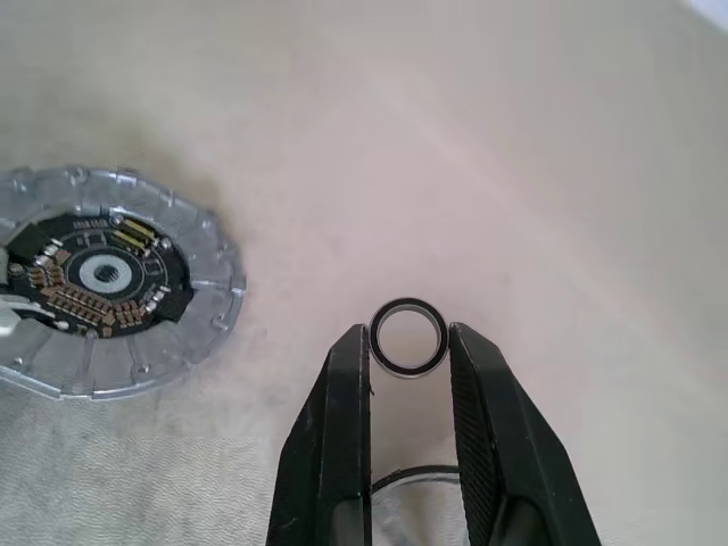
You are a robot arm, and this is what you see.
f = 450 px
The point at (x=117, y=347) has a depth from the camera of 5 in.
Of the pair the point at (x=61, y=521) and the point at (x=299, y=515), the one farther out is the point at (x=61, y=521).
The Euclidean distance from the point at (x=61, y=521) to the point at (x=522, y=449) measures 5 in.
The point at (x=32, y=529) lies at roughly 5 in from the camera.
Measured from the camera, the closer of the point at (x=522, y=449) and the point at (x=253, y=465) is the point at (x=522, y=449).
